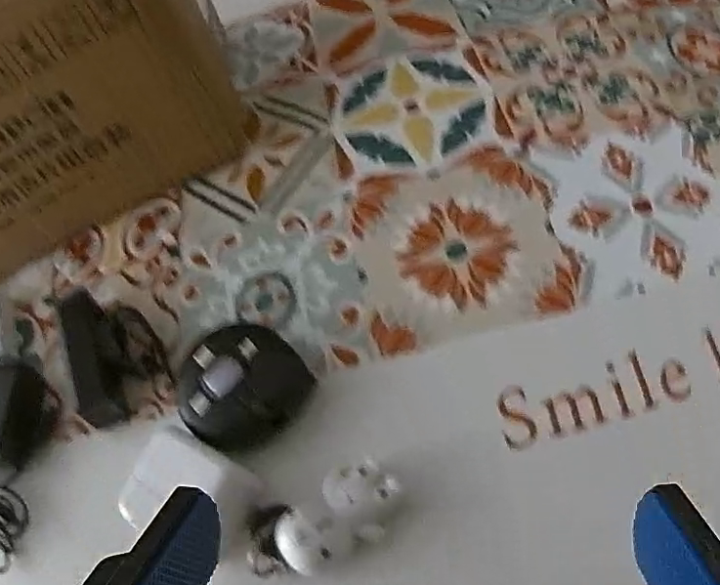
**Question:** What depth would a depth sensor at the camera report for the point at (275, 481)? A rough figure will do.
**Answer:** Around 239 millimetres

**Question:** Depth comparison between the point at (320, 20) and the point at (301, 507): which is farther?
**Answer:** The point at (320, 20)

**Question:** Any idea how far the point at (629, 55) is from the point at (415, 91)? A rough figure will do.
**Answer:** Around 129 millimetres

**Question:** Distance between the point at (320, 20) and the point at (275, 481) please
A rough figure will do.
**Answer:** Around 304 millimetres

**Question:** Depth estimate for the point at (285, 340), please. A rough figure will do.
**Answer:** Around 270 millimetres

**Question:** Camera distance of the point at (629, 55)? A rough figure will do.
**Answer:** Around 309 millimetres

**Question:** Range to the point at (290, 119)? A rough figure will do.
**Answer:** Around 340 millimetres

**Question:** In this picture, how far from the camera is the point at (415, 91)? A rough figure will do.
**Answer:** Around 328 millimetres

